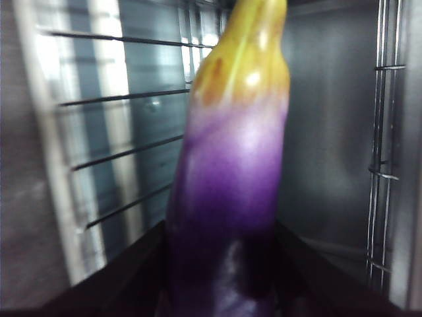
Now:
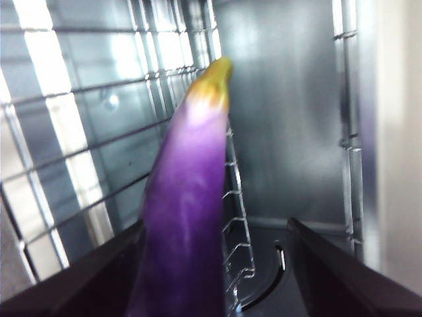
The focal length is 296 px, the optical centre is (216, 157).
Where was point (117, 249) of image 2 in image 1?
on the gripper
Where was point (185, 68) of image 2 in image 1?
hidden
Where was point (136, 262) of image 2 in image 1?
on the gripper
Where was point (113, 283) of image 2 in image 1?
on the gripper
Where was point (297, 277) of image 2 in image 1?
on the gripper
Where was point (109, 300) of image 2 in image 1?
on the gripper
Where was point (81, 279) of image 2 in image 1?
on the gripper
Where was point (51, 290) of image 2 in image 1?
on the gripper
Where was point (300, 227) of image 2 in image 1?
on the gripper
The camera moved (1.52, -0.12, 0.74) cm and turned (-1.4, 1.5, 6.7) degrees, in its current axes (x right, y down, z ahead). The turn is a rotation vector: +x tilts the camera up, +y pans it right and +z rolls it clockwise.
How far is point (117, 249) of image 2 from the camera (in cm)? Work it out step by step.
Same point in image 1: it moves with the camera, so can't triangulate
Estimated depth ≈ 9.5 cm
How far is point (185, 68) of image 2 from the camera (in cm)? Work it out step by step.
Same point in image 1: hidden, so can't triangulate
Estimated depth ≈ 27.1 cm
